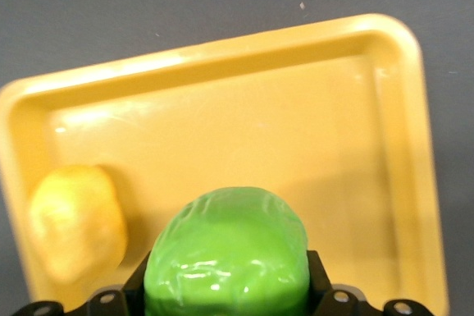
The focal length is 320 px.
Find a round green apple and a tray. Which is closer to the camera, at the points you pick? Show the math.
Round green apple: at (227, 272), depth ≈ 11.2 cm
Tray: at (307, 113), depth ≈ 26.9 cm
Comparison: 11.2 < 26.9
Closer: round green apple
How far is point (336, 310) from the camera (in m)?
0.105
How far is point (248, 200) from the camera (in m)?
0.140
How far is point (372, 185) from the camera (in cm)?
27.2
